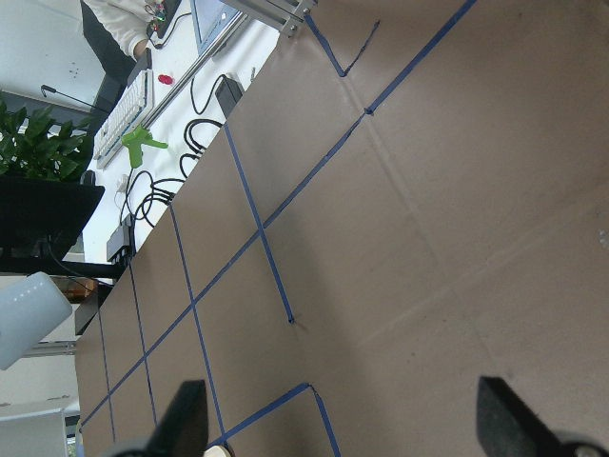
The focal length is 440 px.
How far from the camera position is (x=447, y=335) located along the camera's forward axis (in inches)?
17.31

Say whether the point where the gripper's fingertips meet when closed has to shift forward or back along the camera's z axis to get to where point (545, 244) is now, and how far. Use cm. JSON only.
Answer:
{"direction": "forward", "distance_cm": 22.0}

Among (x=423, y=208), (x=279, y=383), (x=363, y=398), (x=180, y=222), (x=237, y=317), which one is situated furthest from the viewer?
(x=180, y=222)

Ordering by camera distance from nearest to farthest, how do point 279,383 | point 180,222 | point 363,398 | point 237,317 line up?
1. point 363,398
2. point 279,383
3. point 237,317
4. point 180,222

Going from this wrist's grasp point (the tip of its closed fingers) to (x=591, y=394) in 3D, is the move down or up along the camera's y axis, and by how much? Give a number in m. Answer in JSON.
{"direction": "down", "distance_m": 0.072}

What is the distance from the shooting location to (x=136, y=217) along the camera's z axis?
1231 millimetres

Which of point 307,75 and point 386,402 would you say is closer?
point 386,402

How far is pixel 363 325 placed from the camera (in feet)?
1.703

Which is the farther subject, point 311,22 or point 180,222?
point 180,222

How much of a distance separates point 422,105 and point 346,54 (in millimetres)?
153

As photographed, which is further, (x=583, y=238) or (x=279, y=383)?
(x=279, y=383)

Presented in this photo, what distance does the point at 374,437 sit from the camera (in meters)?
0.494

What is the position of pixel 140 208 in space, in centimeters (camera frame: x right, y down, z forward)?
(-45.5, -5.4, 121.2)

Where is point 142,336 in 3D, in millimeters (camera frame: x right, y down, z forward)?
(-365, 240, 985)

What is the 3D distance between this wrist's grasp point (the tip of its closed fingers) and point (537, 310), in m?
0.289

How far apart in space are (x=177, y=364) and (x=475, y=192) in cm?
65.6

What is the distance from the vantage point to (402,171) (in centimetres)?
49.9

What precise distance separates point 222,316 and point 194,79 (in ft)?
2.027

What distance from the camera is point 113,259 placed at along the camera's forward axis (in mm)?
1307

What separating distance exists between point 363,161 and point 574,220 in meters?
0.247

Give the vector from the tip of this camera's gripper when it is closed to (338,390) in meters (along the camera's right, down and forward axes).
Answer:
(0.027, 0.140, 0.380)

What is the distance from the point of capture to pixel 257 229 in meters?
0.696

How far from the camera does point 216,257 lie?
779 millimetres

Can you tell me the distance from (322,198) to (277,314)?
7.19 inches

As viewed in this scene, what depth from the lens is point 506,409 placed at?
12.3 centimetres

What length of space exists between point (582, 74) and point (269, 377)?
1.714 feet

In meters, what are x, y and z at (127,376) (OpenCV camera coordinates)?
(-0.414, 0.343, 1.024)
